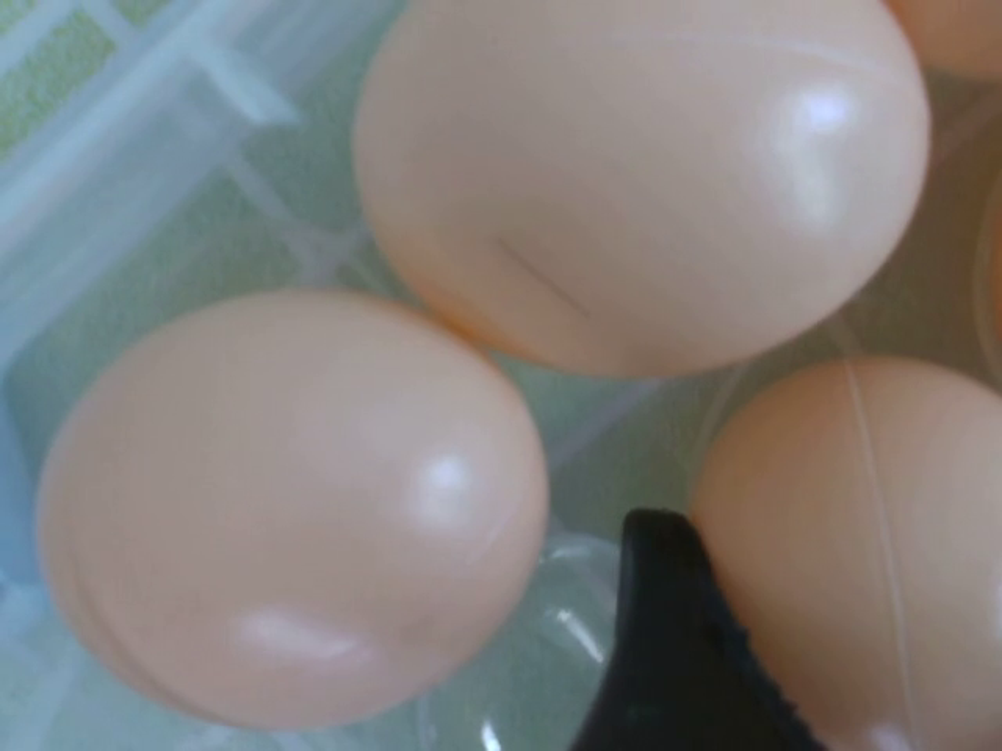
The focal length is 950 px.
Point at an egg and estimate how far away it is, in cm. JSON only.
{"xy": [293, 501], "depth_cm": 8.3}
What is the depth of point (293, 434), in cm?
8.3
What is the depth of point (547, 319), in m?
0.087
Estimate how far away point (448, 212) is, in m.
0.084
